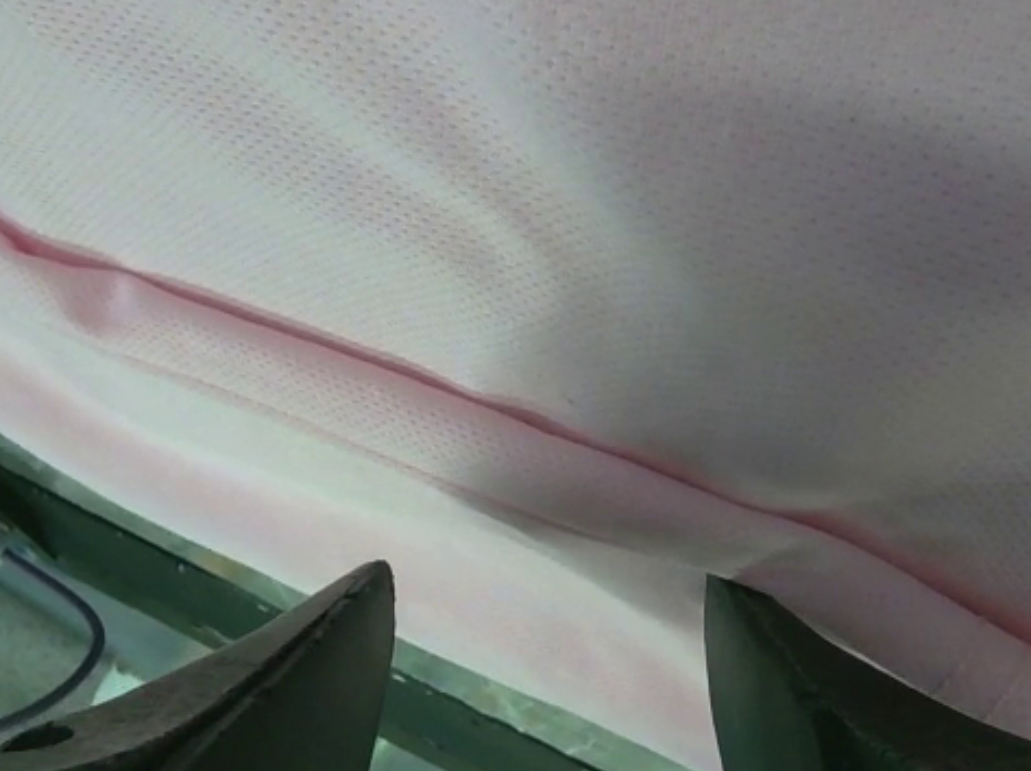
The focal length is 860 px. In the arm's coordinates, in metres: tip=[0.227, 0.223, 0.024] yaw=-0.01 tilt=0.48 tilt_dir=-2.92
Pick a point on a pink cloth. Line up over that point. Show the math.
Pink cloth: at (567, 292)
Spot straight below the gripper: (568, 544)
Error right in the picture ≈ -0.002 m
Error up in the picture ≈ 0.056 m
Picture right, in the arm's axes = (cos(yaw), sin(yaw)) = (cos(-0.01), sin(-0.01)) = (1.000, -0.010)
Picture up, in the arm's axes = (-sin(yaw), cos(yaw)) = (0.010, 1.000)
Move = error right * picture right + error up * picture up = -0.002 * (1.000, -0.010) + 0.056 * (0.010, 1.000) = (-0.001, 0.056) m
Goal = tip + move = (0.227, 0.223) + (-0.001, 0.056) = (0.226, 0.279) m
Length of the move = sqrt((-0.001)^2 + 0.056^2) = 0.056 m
Lined up before moving (within 0.02 m)? 0.056 >= 0.02, so no
